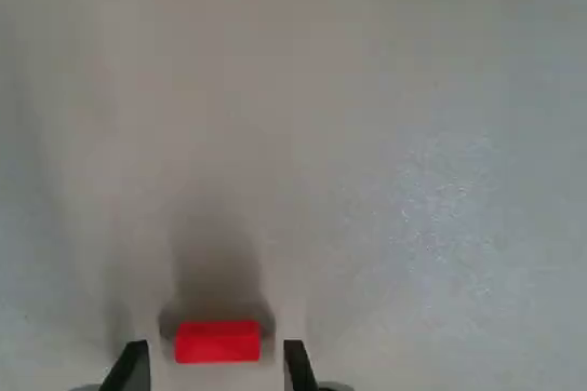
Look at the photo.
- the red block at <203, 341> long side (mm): 31
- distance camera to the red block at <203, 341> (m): 0.15
